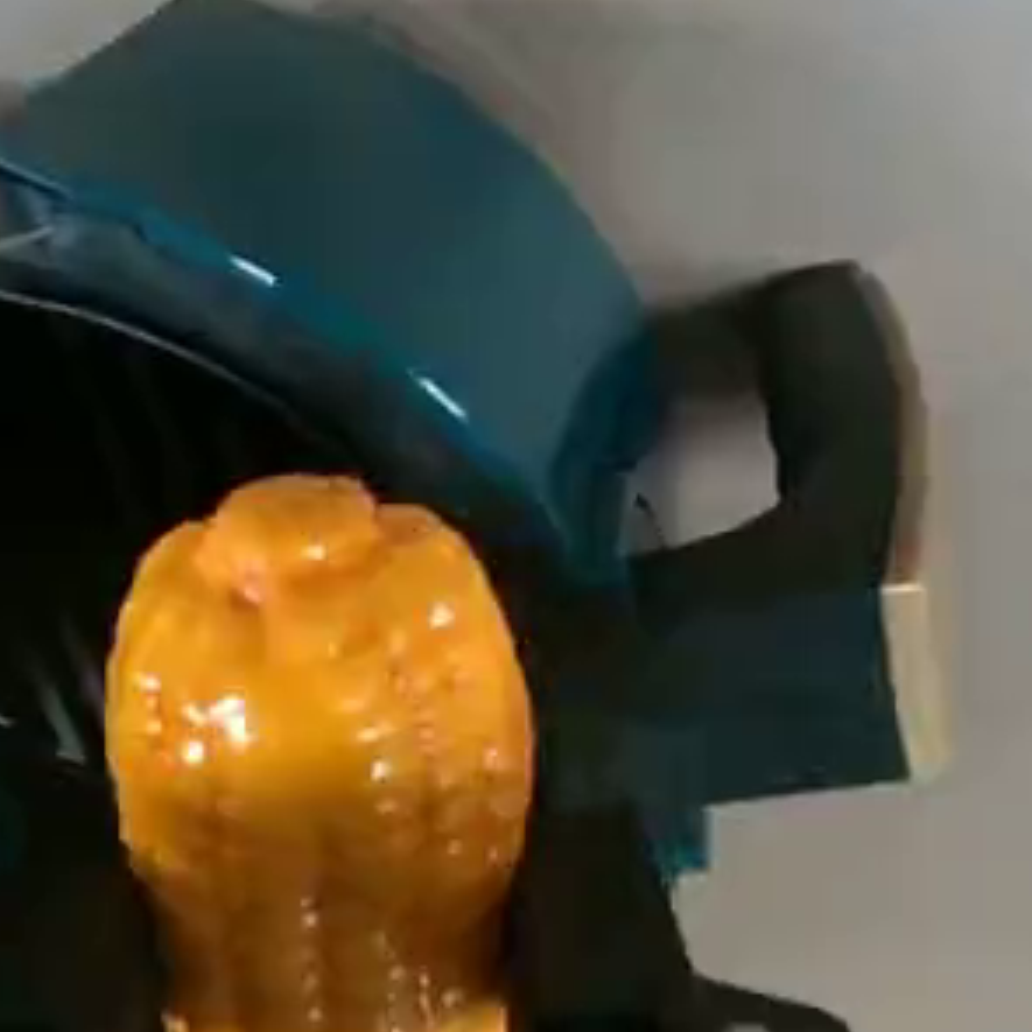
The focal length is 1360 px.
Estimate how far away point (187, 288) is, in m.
0.184
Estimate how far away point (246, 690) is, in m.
0.116
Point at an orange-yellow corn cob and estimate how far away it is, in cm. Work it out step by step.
Pixel: (316, 680)
Edge pixels: (142, 871), (513, 868)
Span in the image = √((513 - 142)² + (871 - 868)²) = 371 px
Actual span ≈ 3.4 cm
Distance = focal length × actual span / span in the image = 1360 × 3.4 / 371 = 12.5 cm
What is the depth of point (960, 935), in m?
0.361
